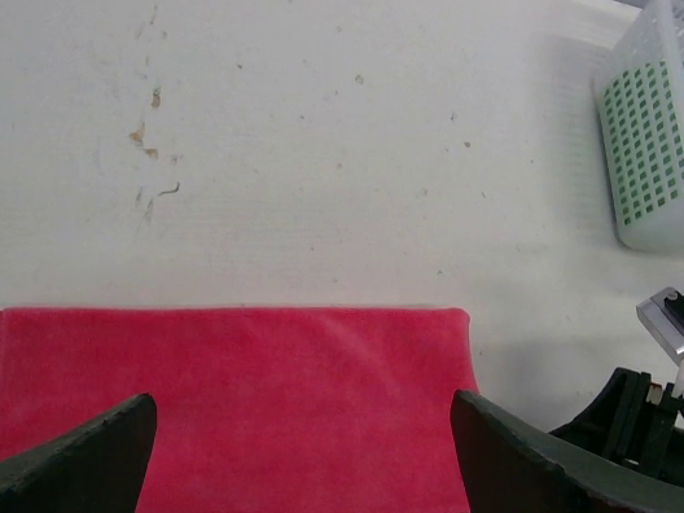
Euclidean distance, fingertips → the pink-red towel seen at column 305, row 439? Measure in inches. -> The fingertips are 7 inches from the pink-red towel seen at column 305, row 439.
